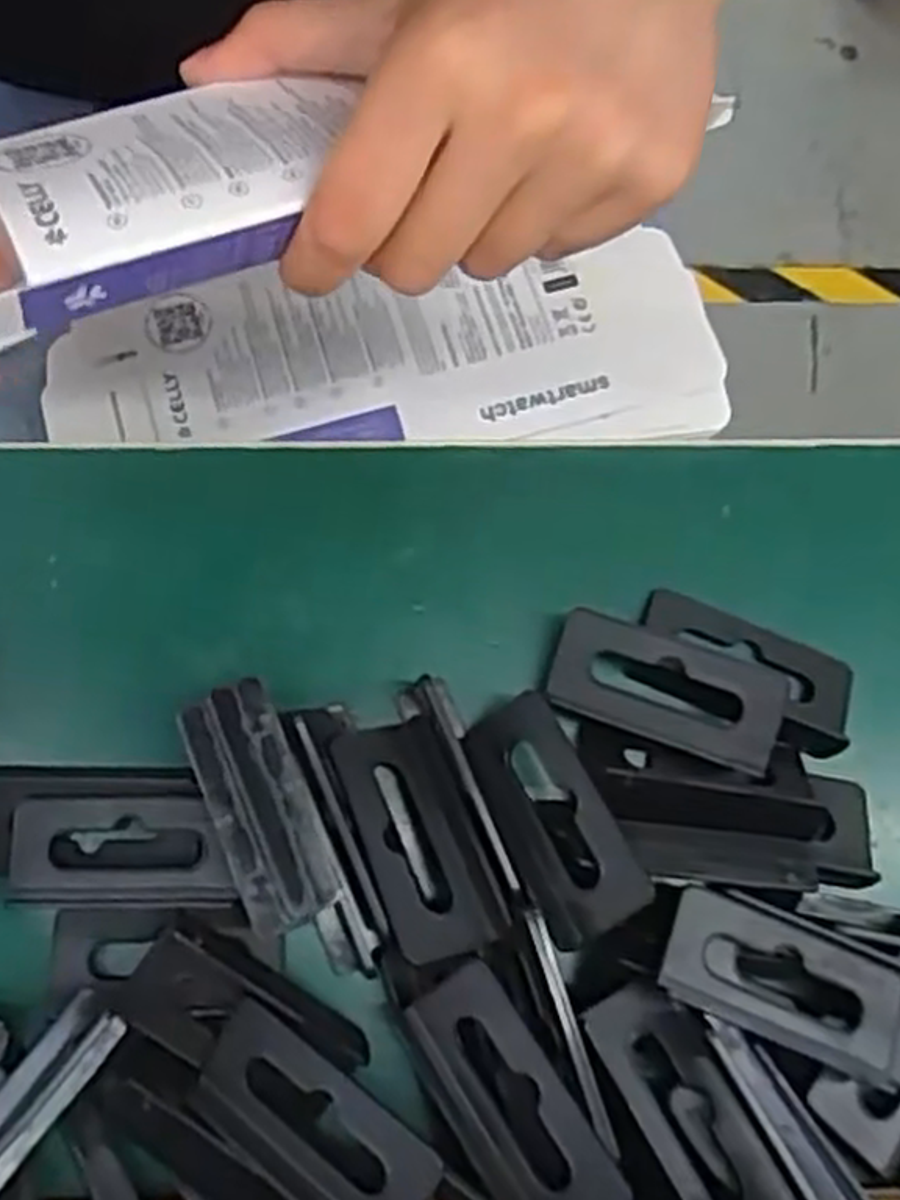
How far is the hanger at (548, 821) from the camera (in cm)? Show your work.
Edges: (489, 711), (614, 929)
Actual size ≈ 5.1 cm
Size in pixels = sqrt((614 - 489)^2 + (929 - 711)^2) = 251 px
Focal length ≈ 1100 px
Distance = focal length * actual size / size in pixels = 1100 * 5.1 / 251 = 22.4 cm
